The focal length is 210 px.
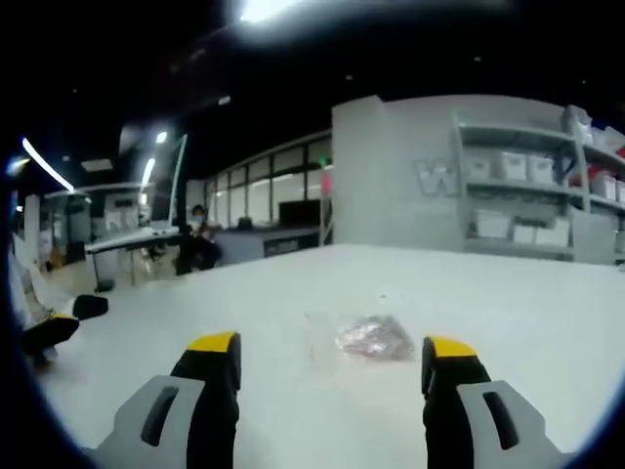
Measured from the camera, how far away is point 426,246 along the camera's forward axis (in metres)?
2.284

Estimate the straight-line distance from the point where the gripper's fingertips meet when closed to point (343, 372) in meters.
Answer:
0.092

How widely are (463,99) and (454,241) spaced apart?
76.59 inches

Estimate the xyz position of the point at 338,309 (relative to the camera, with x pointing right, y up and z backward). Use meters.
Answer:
(0.020, -0.111, -0.332)

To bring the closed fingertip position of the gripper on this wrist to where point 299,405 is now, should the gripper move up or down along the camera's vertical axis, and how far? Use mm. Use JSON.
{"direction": "down", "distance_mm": 81}

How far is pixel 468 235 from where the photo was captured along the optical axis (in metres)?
1.869

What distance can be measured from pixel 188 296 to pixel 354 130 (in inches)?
111.00

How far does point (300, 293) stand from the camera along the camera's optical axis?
40.4cm

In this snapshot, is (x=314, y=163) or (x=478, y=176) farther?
(x=314, y=163)

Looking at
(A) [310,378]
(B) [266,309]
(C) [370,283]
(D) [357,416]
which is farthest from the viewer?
(C) [370,283]

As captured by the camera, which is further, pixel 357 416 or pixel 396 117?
pixel 396 117

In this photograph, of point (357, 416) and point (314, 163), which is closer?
point (357, 416)

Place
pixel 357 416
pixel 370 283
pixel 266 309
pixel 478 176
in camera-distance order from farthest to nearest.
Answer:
pixel 478 176 > pixel 370 283 > pixel 266 309 > pixel 357 416

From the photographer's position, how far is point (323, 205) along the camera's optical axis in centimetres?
273.0

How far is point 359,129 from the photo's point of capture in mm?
2500

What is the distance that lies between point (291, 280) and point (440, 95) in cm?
302.8

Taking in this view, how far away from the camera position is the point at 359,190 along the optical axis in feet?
8.582

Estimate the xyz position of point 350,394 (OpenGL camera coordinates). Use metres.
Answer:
(0.021, -0.135, -0.148)

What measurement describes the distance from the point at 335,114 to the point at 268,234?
6.543 feet

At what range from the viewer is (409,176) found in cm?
238.6

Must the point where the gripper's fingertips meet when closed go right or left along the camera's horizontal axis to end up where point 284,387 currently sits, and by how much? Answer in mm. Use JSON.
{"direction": "left", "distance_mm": 50}

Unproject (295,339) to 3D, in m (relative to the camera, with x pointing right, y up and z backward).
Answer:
(-0.040, -0.123, -0.242)

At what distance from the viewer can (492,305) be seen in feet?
0.914

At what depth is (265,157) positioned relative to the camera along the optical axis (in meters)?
4.280

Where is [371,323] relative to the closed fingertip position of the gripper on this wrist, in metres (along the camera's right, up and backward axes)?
(0.042, -0.041, -0.100)

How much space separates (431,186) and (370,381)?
258.5cm

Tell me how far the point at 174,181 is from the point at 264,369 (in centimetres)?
47.6
